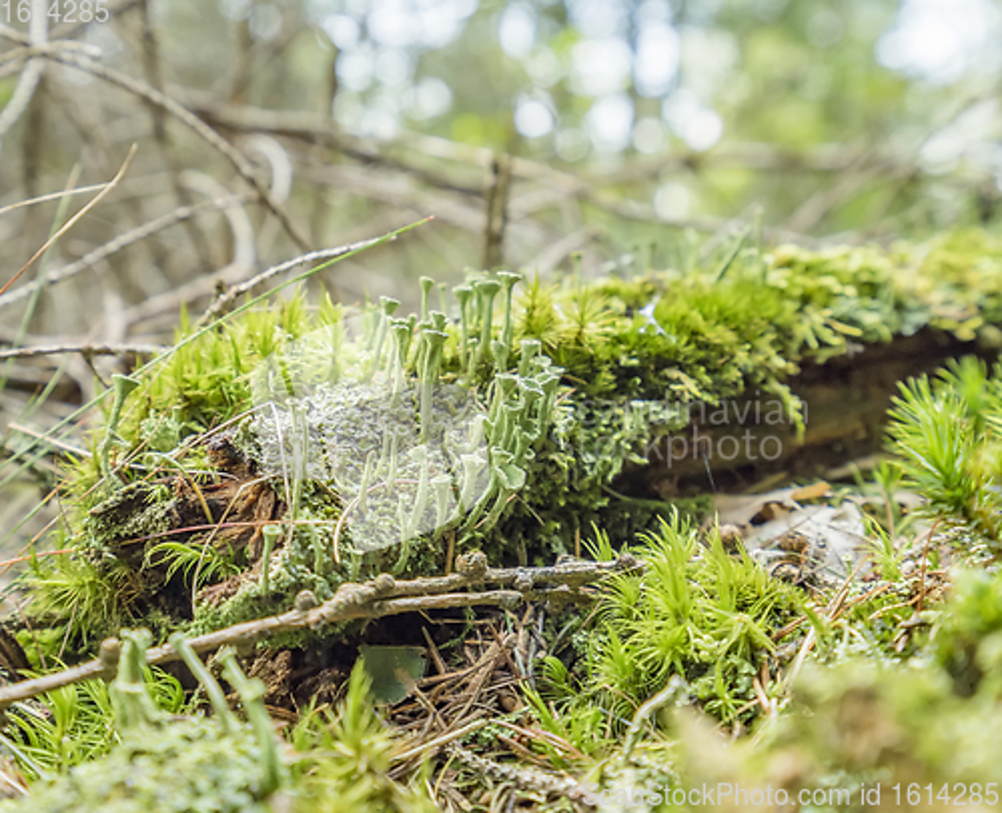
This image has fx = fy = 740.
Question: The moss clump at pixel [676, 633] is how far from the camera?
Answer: about 12.0 centimeters

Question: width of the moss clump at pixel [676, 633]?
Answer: about 4.3 centimeters

